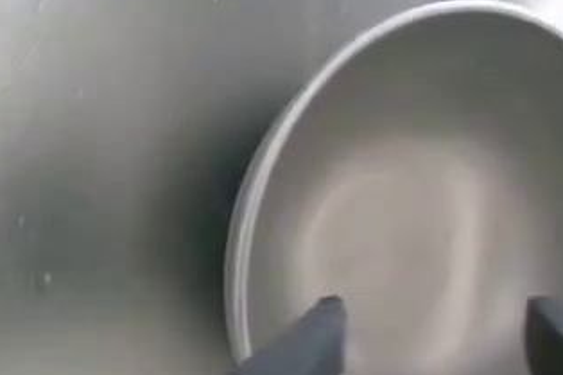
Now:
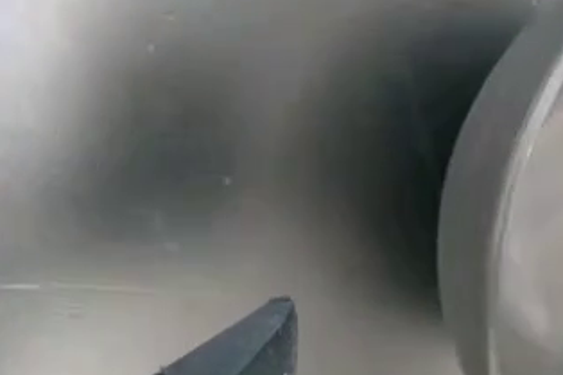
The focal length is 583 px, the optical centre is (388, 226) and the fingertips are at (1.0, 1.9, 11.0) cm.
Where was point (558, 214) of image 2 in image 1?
[361, 262]
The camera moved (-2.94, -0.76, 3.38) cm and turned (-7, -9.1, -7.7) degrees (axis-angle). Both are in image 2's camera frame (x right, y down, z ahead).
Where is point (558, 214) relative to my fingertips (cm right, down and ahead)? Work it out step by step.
In image 1: (361, 262)
Lens distortion: small
Without the rotation = (361, 262) rotated by (7, 9.1, 7.7) degrees = (454, 193)
Parallax in x = 454 − 558 = -104 px
Pixels from centre = 454 − 388 = 66 px
Depth = (focal length × move right − pixels from centre × move ahead) ÷ parallax = (583 × (-2.94) − 66 × 3.38) ÷ (-104) = (-1714.02 − 223.08) ÷ (-104) = -1937.1 ÷ (-104) = 18.6 cm
Right of the camera = (x − centre x) × depth ÷ focal length = (558 − 388) × 18.6 ÷ 583 = 5.4 cm
Down from the camera = (y − centre y) × depth ÷ focal length = (214 − 226) × 18.6 ÷ 583 = -0.4 cm
From the fingertips = (right, down, depth) − fingertips = (5.4, -0.4, 18.6) − (1.0, 1.9, 11.0) = (4.4, -2.3, 7.6) cm
Would closing now pinch that exact spot? no
